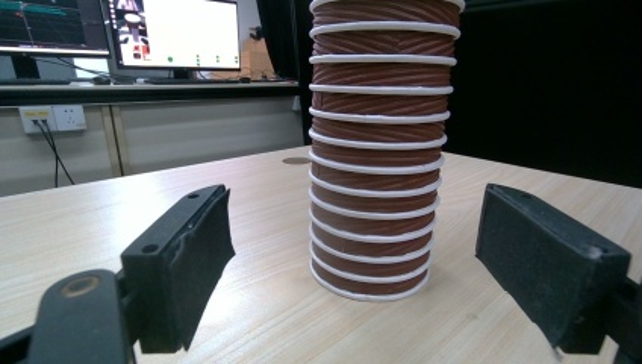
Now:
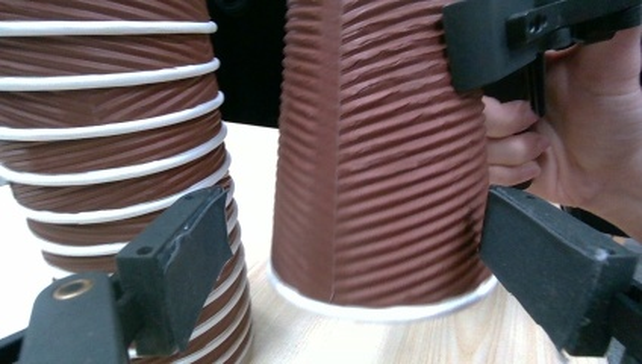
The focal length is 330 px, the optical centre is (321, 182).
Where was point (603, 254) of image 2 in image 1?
on the gripper
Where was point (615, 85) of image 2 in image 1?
out of view
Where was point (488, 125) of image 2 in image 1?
out of view
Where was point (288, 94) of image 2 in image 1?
moved
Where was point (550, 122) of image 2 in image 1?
out of view
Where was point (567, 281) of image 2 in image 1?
on the gripper
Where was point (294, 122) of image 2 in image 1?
moved
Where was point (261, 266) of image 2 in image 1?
hidden
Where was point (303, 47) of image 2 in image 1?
moved
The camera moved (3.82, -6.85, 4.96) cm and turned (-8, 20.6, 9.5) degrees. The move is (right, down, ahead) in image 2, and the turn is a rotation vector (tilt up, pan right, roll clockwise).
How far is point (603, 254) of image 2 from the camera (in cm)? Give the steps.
In image 1: it moves with the camera, so can't triangulate
Depth by eye: about 6.0 cm
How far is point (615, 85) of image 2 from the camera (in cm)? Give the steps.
In image 1: out of view, so can't triangulate
Depth by eye: about 14.3 cm
